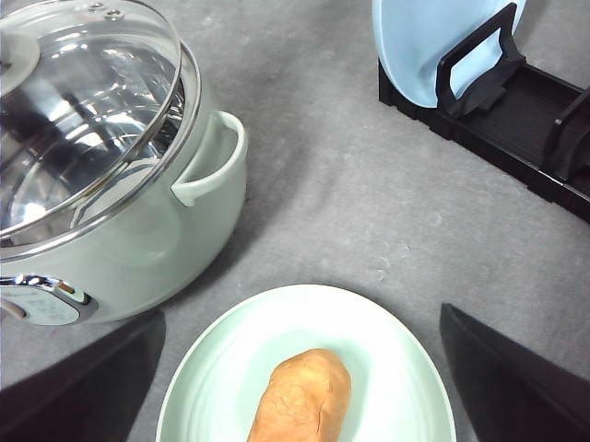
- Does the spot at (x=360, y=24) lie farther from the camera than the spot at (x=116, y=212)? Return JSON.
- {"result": true}
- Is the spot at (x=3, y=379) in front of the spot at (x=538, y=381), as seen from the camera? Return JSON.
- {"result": false}
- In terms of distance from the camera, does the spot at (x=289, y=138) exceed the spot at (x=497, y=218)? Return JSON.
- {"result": true}
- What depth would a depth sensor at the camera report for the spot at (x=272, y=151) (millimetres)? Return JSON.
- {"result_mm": 445}
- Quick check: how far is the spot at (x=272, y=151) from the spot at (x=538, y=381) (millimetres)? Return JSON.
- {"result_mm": 385}
